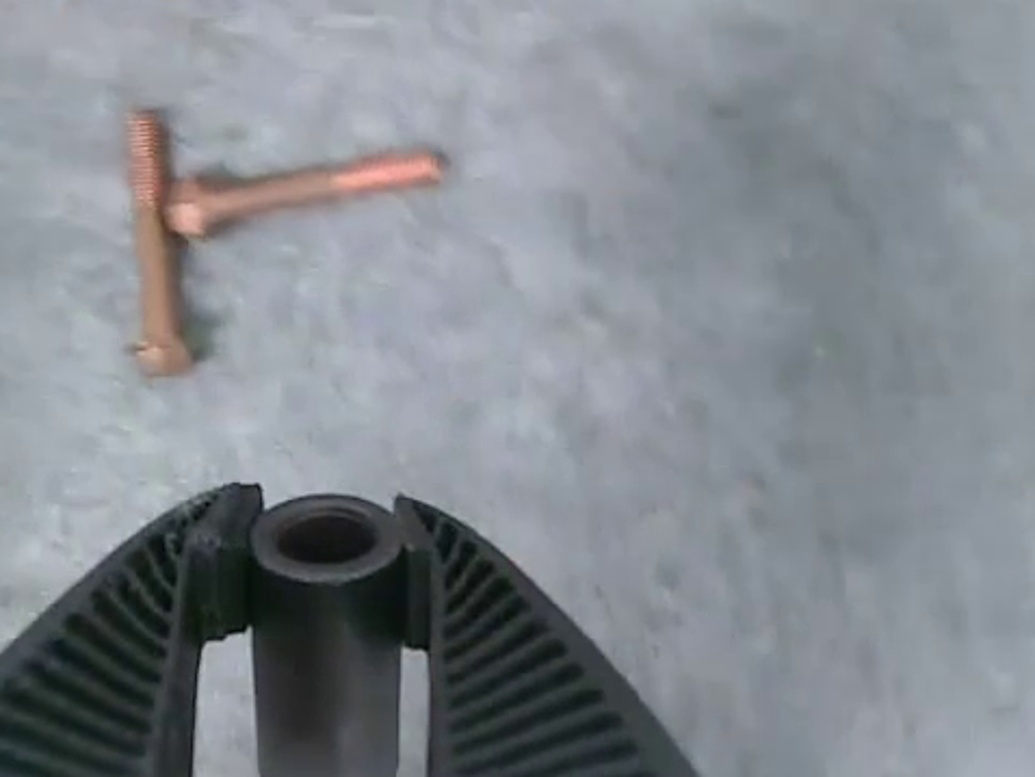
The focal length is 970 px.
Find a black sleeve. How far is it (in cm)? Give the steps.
Position in the image: (325, 689)
Endpoints: (252, 654), (401, 654)
Size in the image = 401 − 252 = 149 px
Real size ≈ 1.9 cm
Distance from the camera = focal length × real size ÷ size in the image = 970 × 1.9 ÷ 149 = 12.4 cm
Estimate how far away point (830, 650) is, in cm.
28.0
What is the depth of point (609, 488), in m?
0.280
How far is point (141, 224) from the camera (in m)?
0.270
